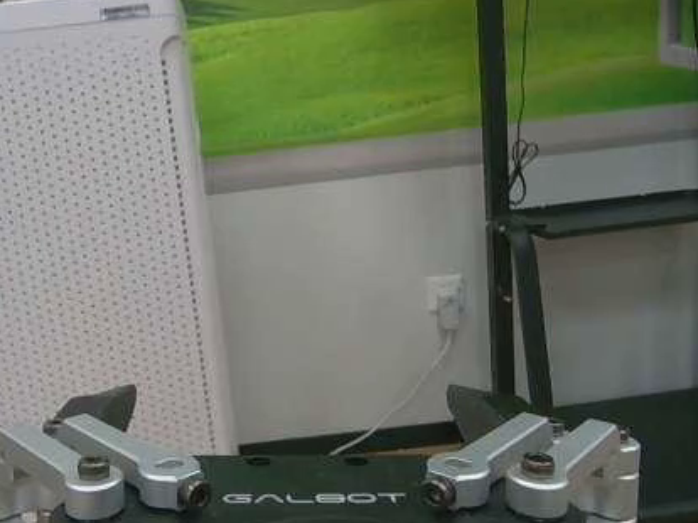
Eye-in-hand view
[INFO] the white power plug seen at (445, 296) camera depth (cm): 158
